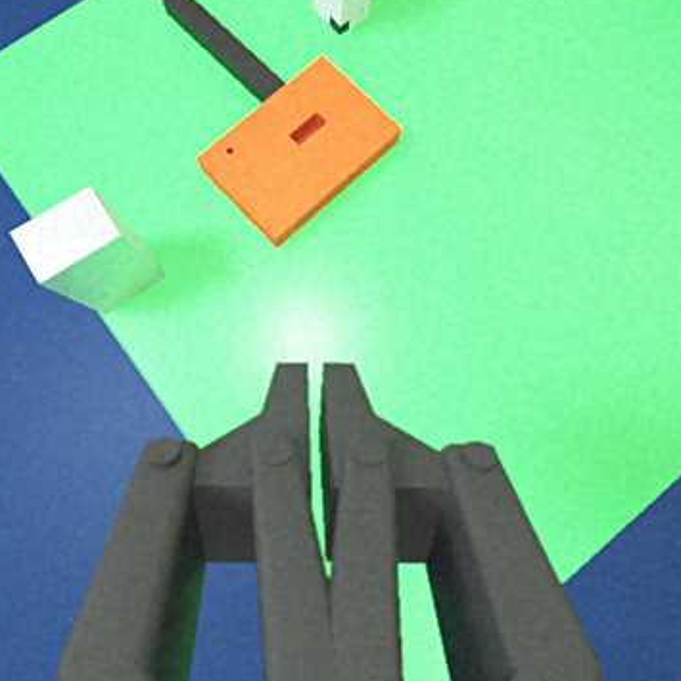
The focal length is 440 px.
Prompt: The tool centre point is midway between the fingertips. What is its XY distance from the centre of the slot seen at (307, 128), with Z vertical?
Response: around 18.6cm

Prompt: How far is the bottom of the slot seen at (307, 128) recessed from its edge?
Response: around 1.5cm

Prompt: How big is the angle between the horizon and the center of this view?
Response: around 80°

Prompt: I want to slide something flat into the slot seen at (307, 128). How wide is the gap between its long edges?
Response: around 1.1cm

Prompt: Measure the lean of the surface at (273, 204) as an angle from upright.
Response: around 90°

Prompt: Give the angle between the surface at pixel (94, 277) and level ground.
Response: around 90°

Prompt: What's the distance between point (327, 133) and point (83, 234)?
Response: around 17.2cm

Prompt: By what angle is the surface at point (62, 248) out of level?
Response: around 0°

